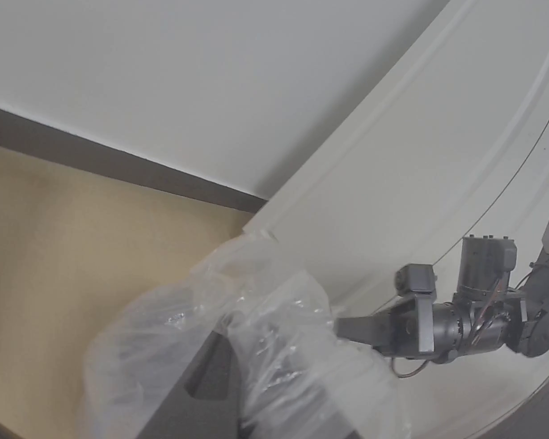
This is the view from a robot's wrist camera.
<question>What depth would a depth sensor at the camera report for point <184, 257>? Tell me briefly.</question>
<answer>Relative to the camera, point <184, 257> sits at a depth of 57.5 centimeters.</answer>
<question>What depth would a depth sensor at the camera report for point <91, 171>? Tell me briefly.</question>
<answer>Relative to the camera, point <91, 171> sits at a depth of 49.6 centimeters.</answer>
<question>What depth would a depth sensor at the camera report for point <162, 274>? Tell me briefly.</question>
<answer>Relative to the camera, point <162, 274> sits at a depth of 48.1 centimeters.</answer>
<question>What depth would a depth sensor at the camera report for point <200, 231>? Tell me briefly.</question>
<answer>Relative to the camera, point <200, 231> sits at a depth of 70.2 centimeters.</answer>
